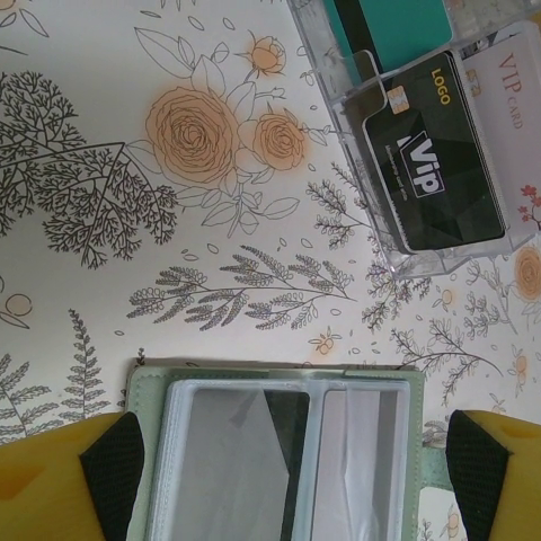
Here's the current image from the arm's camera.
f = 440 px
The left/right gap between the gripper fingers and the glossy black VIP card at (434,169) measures 7 cm to the right.
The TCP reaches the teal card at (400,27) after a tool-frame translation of 5 cm to the right, 9 cm up and 16 cm forward.
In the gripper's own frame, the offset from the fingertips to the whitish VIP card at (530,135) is 11 cm to the right, 4 cm up and 13 cm forward.
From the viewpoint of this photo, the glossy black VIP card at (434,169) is 21 cm away.
